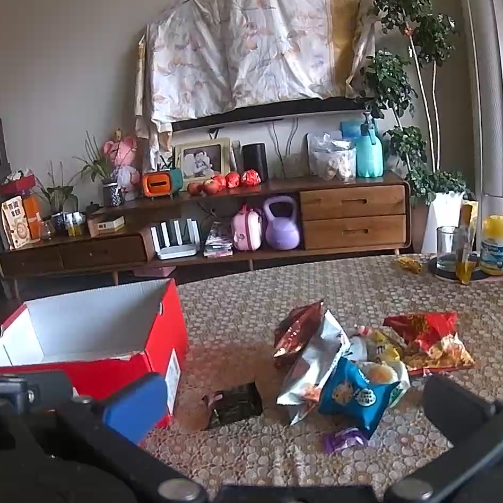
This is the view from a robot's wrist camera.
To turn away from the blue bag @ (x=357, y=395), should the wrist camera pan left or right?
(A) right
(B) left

(B)

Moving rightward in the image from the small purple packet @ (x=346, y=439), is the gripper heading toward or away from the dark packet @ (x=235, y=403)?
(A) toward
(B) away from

(B)

